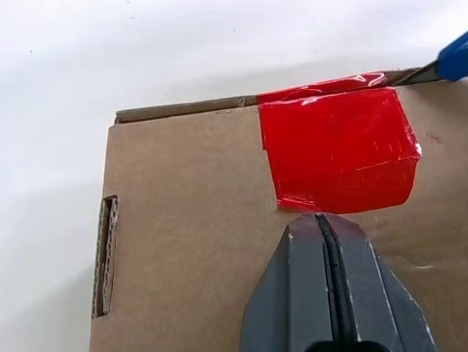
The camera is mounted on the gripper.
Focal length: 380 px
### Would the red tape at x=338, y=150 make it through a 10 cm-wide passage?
yes

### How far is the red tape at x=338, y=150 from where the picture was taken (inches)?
4.6 in

